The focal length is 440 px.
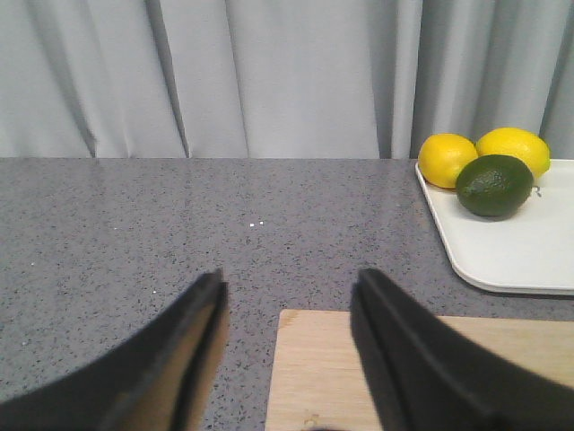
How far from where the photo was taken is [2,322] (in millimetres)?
365

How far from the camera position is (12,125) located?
639mm

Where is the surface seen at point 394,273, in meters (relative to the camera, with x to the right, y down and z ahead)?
(0.098, 0.072, 0.407)

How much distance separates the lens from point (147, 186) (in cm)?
57.6

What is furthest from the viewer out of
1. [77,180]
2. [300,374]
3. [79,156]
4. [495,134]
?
[79,156]

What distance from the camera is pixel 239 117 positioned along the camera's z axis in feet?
2.017

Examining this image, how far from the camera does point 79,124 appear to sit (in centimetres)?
63.6

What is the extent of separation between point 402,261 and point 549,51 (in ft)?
1.200

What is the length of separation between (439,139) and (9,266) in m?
0.487

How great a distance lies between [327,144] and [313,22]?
164mm

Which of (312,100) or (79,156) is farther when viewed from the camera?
(79,156)

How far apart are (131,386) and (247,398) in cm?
25.3

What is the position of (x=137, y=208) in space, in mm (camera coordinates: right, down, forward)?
(-179, 16, 526)

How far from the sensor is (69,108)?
0.622 meters

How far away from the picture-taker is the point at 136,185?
1.891 feet

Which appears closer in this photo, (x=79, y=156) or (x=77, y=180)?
(x=77, y=180)

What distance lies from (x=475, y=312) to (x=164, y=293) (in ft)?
0.870

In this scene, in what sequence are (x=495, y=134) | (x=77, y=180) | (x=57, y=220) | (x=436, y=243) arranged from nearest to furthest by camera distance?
1. (x=436, y=243)
2. (x=57, y=220)
3. (x=495, y=134)
4. (x=77, y=180)

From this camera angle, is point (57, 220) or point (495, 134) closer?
point (57, 220)

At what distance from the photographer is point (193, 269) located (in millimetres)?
421

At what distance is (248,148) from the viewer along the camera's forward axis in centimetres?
64.1

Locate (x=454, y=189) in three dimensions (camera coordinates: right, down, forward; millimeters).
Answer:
(202, -8, 536)

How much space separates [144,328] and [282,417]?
0.212 m
